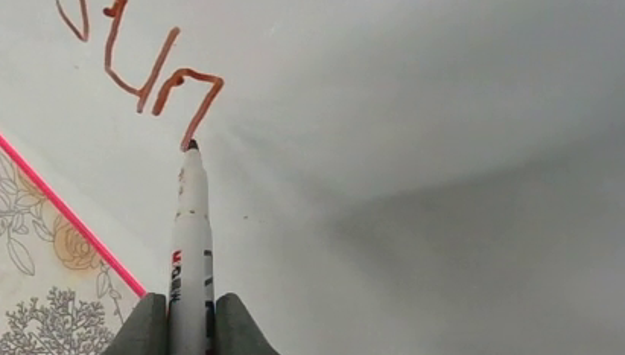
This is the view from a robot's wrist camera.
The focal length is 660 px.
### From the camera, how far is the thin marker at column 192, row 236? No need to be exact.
about 6 inches

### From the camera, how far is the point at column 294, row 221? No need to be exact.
about 8 inches

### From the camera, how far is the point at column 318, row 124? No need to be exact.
about 7 inches

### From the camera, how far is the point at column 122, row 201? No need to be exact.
about 10 inches

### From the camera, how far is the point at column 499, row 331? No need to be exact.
about 7 inches

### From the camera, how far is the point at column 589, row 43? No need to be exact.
about 5 inches

